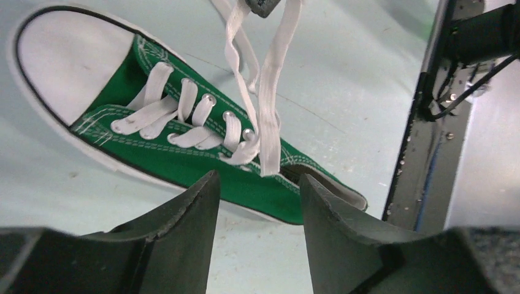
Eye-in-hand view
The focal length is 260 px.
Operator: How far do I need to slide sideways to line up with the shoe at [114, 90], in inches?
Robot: Close to 3.5 in left.
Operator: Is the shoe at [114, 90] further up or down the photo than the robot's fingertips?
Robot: In the photo, the shoe at [114, 90] appears further up.
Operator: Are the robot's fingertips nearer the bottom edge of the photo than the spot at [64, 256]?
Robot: No.
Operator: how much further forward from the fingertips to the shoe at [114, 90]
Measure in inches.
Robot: The shoe at [114, 90]: 1.9 in.
